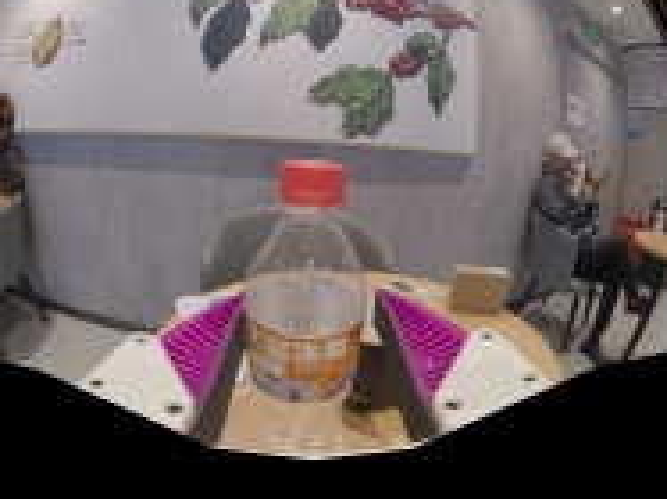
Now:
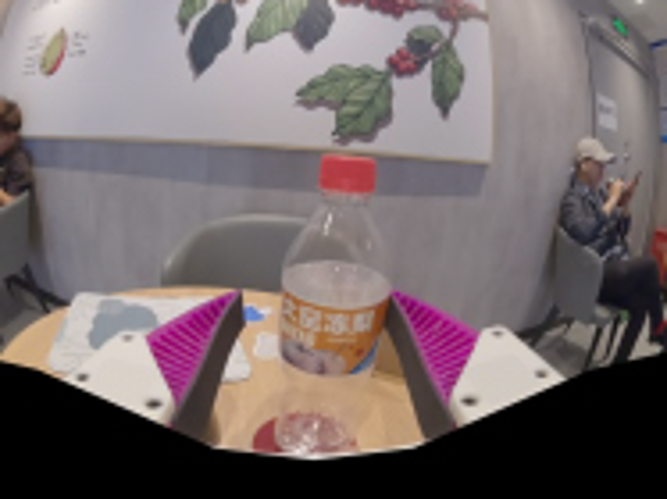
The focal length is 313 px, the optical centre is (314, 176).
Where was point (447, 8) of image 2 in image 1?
[441, 17]
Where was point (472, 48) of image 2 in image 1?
[462, 53]
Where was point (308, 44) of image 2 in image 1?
[319, 44]
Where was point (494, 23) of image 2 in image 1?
[480, 30]
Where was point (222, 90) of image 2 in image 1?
[238, 86]
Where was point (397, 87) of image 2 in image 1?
[398, 87]
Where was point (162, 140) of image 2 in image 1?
[174, 134]
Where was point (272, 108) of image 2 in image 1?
[287, 104]
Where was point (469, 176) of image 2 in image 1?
[456, 166]
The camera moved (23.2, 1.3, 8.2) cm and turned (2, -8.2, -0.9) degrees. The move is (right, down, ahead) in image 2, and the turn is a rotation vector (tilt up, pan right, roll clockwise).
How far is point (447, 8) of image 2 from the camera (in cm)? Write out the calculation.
Match in image 1: (441, 17)
Lens distortion: too large to triangulate
Depth ≈ 115.8 cm
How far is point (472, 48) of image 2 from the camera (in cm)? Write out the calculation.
Match in image 1: (462, 53)
Lens distortion: too large to triangulate
Depth ≈ 117.7 cm
